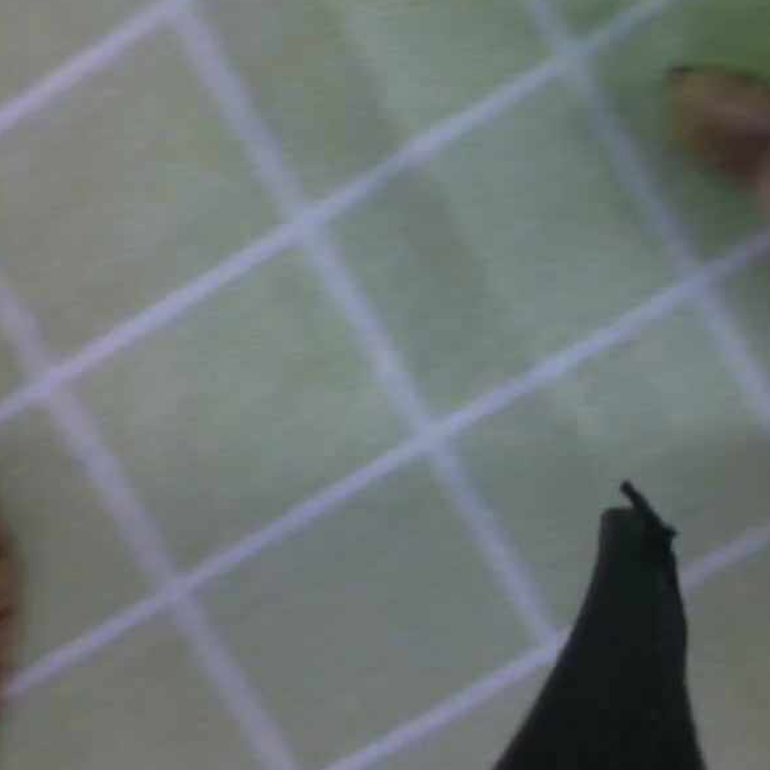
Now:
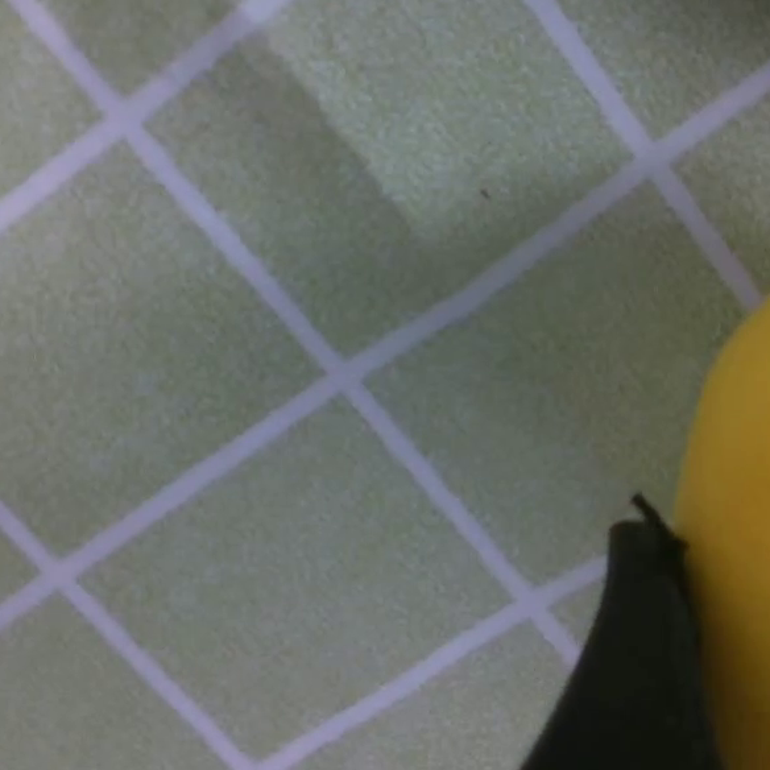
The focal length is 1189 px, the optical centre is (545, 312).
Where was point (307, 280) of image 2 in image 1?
[553, 569]
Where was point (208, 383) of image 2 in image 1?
[466, 642]
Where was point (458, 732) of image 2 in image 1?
out of view
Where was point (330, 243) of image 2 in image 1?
[574, 542]
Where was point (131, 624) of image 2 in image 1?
out of view
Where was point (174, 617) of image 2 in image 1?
out of view
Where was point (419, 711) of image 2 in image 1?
out of view
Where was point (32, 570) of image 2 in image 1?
out of view
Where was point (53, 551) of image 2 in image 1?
out of view
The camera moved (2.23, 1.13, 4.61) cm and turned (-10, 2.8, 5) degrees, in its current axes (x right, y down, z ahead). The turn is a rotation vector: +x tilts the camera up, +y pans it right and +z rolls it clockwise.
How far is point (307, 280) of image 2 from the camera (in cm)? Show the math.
In image 1: (553, 569)
Lens distortion: small
Without the rotation = (553, 569) rotated by (10, -2.8, -5) degrees = (508, 359)
Shift in x = 508 - 307 = 201 px
Pixels from centre = 508 - 545 = -37 px
Depth = (focal length · move right - pixels from centre · move ahead) / shift = (1189 · 2.23 - (-37) · 4.61) / 201 = (2651.47 - (-170.57)) / 201 = 2822.04 / 201 = 14.0 cm
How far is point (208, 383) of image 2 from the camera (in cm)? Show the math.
In image 1: (466, 642)
Lens distortion: small
Without the rotation = (466, 642) rotated by (10, -2.8, -5) degrees = (430, 436)
Shift in x = 430 - 208 = 222 px
Pixels from centre = 430 - 545 = -115 px
Depth = (focal length · move right - pixels from centre · move ahead) / shift = (1189 · 2.23 - (-115) · 4.61) / 222 = (2651.47 - (-530.15)) / 222 = 3181.62 / 222 = 14.3 cm
